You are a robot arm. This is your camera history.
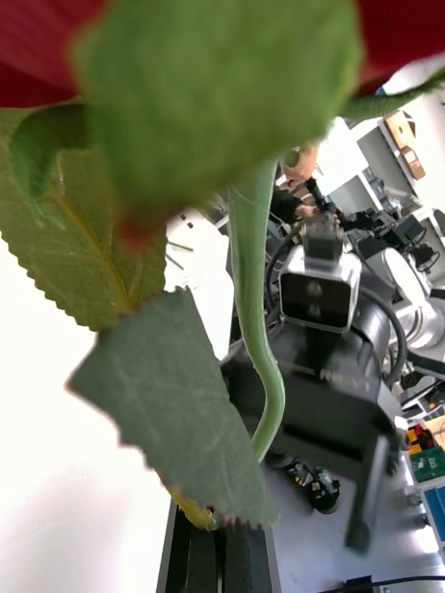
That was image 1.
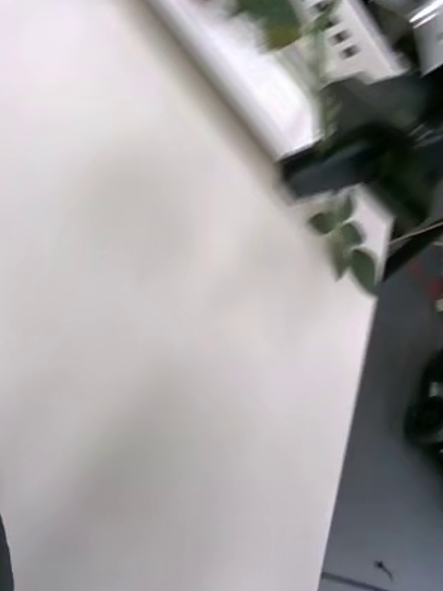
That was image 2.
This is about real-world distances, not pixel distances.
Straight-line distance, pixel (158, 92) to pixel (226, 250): 0.17 m.
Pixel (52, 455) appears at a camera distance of 0.37 m.
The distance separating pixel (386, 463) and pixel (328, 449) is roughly 1.61 m.
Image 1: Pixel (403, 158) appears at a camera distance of 3.96 m.
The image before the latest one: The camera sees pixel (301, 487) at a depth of 2.31 m.
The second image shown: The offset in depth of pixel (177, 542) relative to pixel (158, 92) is -0.13 m.
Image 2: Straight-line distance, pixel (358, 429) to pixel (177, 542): 1.67 m.
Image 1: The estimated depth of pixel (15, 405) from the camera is 0.39 m.
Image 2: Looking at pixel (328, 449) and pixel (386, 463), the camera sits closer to pixel (328, 449).
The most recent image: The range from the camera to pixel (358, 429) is 1.99 m.
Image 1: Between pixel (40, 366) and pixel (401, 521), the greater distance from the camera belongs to pixel (401, 521).
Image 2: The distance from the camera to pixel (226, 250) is 0.56 m.
